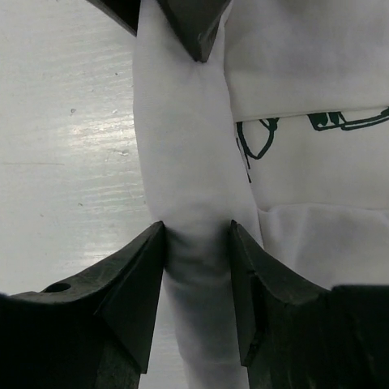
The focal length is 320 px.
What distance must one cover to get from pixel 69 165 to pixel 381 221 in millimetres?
161

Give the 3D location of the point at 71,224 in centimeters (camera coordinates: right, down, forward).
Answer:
(-6.5, 1.6, 17.1)

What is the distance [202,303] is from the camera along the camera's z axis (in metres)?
0.148

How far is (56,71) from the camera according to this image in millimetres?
161

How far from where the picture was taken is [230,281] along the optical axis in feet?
0.485

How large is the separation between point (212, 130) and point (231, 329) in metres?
0.093

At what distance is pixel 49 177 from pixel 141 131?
0.062 metres

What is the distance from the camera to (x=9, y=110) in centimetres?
16.6

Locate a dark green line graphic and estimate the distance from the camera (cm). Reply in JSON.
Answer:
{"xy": [323, 122], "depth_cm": 15.1}

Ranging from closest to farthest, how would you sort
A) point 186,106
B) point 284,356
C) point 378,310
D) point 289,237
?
point 378,310 → point 284,356 → point 186,106 → point 289,237

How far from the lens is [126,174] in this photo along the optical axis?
16.5 centimetres

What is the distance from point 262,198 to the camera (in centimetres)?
16.0

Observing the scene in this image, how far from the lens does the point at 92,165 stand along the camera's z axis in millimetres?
166

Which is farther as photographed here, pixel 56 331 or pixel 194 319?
pixel 194 319

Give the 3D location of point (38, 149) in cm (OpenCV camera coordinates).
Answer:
(-8.1, -2.3, 16.8)

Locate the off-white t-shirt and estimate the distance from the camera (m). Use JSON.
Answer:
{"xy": [186, 146], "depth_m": 0.140}

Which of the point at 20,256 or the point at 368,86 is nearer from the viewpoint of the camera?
the point at 368,86

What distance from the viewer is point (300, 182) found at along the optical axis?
0.157 m

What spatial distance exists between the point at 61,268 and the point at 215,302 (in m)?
0.087
